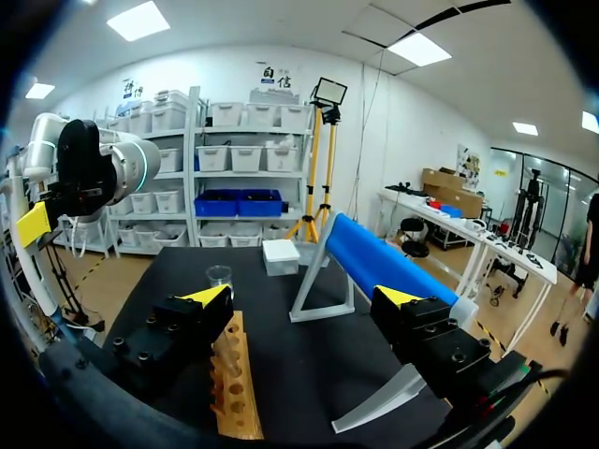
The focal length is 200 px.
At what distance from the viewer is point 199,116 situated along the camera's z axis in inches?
64.52

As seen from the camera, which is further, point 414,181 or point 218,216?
point 414,181

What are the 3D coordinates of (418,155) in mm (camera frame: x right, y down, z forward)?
(1912, -1043, 2764)

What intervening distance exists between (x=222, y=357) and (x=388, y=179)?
3.022m

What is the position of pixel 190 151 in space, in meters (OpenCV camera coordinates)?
(-1.044, -0.623, 1.533)

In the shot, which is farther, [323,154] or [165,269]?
[323,154]

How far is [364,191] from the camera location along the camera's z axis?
107.11 inches

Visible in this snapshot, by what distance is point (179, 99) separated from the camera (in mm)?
1408

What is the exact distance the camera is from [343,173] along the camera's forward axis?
8.345 ft

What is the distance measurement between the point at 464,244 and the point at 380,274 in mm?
3753

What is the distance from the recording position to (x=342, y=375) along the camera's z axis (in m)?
0.280

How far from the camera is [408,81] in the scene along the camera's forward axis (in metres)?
2.316

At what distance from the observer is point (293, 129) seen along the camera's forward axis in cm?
169.4

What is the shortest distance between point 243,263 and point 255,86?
2175mm

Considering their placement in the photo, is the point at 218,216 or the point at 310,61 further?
the point at 310,61

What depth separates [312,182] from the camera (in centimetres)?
179.8

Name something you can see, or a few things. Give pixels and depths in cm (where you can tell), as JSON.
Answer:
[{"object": "white box", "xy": [281, 253], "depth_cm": 61.0}, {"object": "glass beaker", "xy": [217, 276]}]

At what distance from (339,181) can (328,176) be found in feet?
1.813
